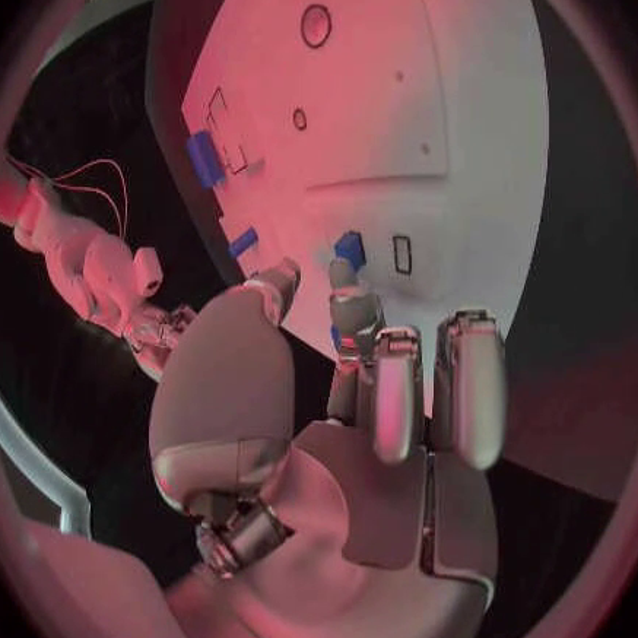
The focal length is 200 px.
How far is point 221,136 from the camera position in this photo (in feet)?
0.521

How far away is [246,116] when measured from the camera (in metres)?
0.133

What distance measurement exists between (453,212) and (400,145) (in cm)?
4.1

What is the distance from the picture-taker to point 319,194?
0.475ft

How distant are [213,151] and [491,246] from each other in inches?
11.54

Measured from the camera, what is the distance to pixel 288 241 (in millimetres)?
209

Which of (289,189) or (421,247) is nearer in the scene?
(421,247)

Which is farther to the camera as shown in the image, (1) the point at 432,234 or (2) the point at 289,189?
(2) the point at 289,189

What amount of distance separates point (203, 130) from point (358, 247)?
0.778 ft

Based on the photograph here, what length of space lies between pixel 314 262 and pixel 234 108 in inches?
5.76

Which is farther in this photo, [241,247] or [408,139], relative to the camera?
[241,247]

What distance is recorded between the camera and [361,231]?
0.451 feet

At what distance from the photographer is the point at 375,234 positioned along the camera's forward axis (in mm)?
130

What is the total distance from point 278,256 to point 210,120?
15.9 cm

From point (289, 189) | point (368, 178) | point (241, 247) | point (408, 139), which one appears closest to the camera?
point (408, 139)

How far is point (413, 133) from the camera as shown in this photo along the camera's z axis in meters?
0.074

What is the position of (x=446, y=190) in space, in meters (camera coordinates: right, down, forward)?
(0.067, -0.054, 0.082)

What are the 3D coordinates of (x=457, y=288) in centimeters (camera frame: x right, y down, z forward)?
(9.0, -1.5, 10.8)

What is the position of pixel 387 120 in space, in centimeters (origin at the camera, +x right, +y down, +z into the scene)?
(3.6, -8.3, 7.8)

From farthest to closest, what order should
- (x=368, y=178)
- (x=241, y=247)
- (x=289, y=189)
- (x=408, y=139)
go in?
1. (x=241, y=247)
2. (x=289, y=189)
3. (x=368, y=178)
4. (x=408, y=139)

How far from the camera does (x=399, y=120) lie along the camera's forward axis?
7.4 centimetres

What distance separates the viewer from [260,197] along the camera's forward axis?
0.650ft
